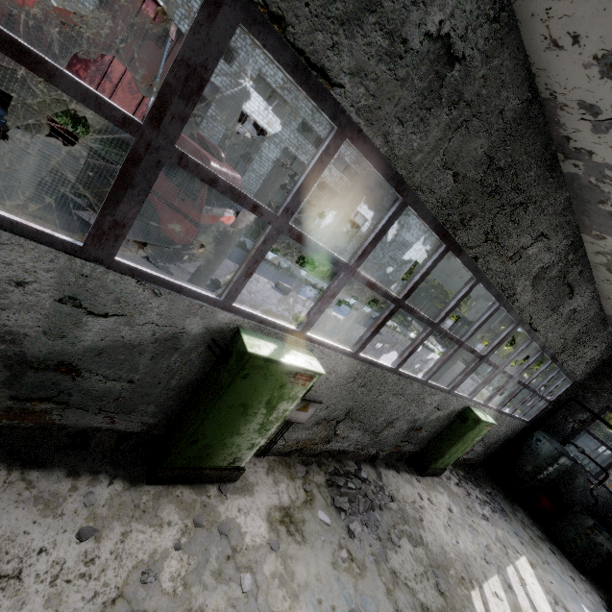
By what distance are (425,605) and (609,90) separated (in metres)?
7.87

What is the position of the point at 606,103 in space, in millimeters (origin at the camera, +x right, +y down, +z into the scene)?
(3221, -2172, 3295)

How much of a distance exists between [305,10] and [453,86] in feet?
5.92

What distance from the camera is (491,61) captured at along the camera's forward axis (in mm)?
3297

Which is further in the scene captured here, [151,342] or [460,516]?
[460,516]

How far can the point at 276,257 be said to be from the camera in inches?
877

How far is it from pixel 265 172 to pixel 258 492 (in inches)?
1002

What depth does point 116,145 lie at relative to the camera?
1836 centimetres

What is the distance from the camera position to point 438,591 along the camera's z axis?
5.86 metres

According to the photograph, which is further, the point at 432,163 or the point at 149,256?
the point at 149,256

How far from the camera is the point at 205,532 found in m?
4.13

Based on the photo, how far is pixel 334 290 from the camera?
4.29m

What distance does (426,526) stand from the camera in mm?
7254

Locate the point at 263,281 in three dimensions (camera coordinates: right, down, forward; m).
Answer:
(-2.14, -1.21, 15.51)

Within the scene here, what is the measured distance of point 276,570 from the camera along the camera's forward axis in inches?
169

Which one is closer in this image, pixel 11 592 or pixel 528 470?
pixel 11 592

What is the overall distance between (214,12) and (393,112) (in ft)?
6.00

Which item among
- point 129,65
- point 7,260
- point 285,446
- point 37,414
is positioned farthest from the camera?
point 129,65

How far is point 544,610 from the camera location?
295 inches

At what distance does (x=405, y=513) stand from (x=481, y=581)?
2113mm

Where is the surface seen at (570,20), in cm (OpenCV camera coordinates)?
(243, -262, 283)

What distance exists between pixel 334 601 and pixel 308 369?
347 centimetres

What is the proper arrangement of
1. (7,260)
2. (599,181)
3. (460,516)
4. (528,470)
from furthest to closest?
1. (528,470)
2. (460,516)
3. (599,181)
4. (7,260)
